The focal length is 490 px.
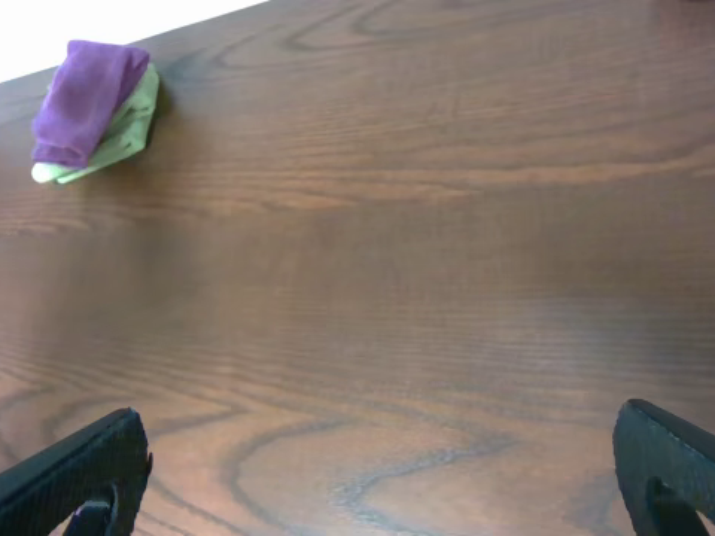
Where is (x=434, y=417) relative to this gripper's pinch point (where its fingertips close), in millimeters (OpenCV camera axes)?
(47, 61, 213)

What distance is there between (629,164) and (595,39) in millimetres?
133

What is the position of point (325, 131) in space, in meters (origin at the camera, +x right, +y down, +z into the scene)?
(-0.031, -0.134, 0.475)

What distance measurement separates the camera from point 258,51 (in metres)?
0.593

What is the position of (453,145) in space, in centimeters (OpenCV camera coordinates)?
(8.1, -10.3, 40.2)

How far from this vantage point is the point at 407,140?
16.77 inches

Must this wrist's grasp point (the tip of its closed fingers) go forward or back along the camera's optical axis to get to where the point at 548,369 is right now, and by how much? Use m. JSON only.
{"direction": "forward", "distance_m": 0.197}

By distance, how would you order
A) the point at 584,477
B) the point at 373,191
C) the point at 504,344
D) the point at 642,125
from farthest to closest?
the point at 373,191 → the point at 642,125 → the point at 504,344 → the point at 584,477

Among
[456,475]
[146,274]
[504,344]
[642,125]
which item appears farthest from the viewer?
[146,274]

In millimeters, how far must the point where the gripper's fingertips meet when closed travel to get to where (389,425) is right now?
233

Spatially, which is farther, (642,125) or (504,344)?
(642,125)

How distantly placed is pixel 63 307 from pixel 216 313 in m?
0.209

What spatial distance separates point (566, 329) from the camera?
0.980 ft

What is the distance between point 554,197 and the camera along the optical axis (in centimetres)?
34.3

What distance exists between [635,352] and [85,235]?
55.9 centimetres

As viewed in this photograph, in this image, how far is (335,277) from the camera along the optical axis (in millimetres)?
390

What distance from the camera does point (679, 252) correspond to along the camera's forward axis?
0.955 feet

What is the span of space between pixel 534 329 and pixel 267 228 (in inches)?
9.90

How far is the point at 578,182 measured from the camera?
13.40 inches

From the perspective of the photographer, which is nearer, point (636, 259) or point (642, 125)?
point (636, 259)

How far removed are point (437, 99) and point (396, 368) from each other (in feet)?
0.813

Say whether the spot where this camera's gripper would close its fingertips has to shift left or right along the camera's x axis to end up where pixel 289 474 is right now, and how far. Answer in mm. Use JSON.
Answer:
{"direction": "left", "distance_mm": 48}

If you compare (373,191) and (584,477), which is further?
(373,191)

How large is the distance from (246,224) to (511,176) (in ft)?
0.800

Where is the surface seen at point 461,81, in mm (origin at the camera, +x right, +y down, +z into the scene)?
(94, -169, 432)

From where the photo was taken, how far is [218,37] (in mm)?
649

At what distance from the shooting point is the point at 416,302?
1.147 ft
